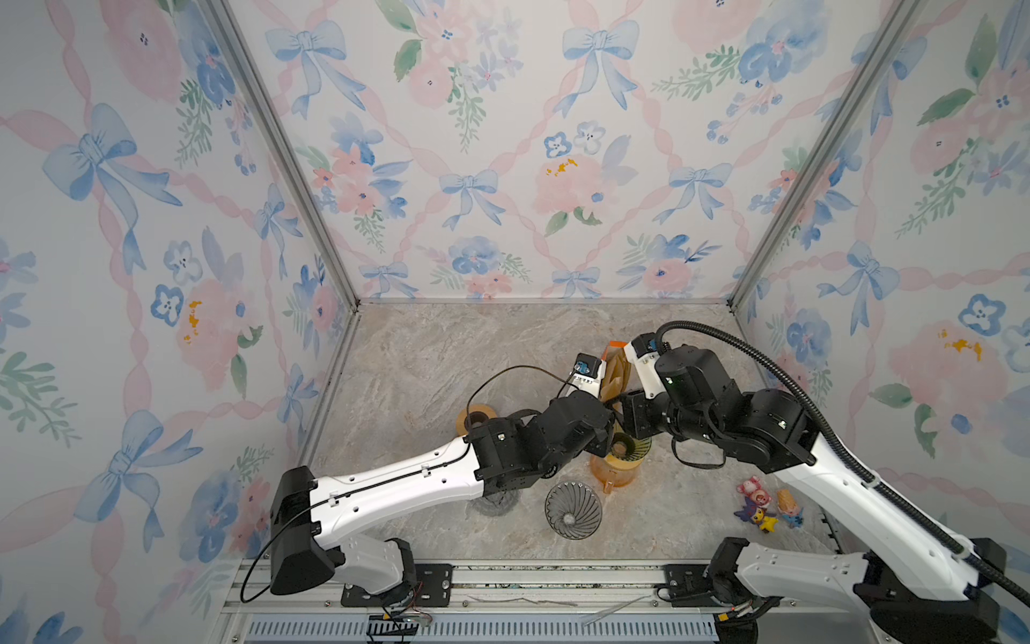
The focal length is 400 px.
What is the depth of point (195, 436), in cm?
65.3
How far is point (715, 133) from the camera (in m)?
0.91
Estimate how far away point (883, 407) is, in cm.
75.7
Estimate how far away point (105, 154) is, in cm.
50.7
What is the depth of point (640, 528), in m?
0.83
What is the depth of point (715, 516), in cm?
84.6
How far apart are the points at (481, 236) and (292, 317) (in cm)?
52.2
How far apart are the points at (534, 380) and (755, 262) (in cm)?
72.5
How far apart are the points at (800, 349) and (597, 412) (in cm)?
79.8
